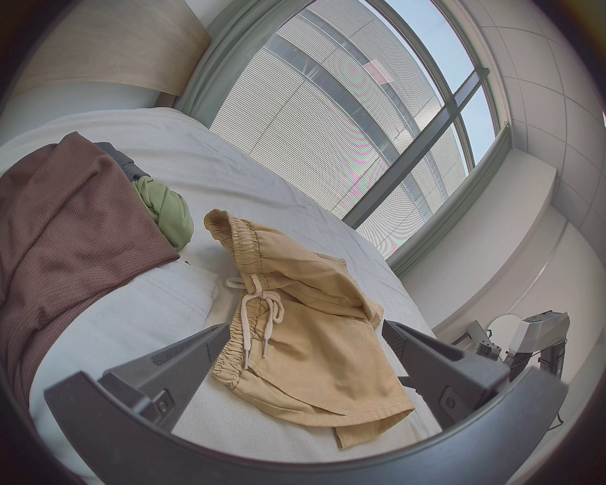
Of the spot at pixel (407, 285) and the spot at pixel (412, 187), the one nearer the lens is the spot at pixel (412, 187).
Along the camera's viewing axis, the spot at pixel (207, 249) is 23 cm out.
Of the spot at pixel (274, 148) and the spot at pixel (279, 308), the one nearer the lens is the spot at pixel (279, 308).
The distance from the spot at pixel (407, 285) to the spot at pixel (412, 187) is 114 cm.
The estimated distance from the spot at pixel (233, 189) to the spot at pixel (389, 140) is 137 cm.
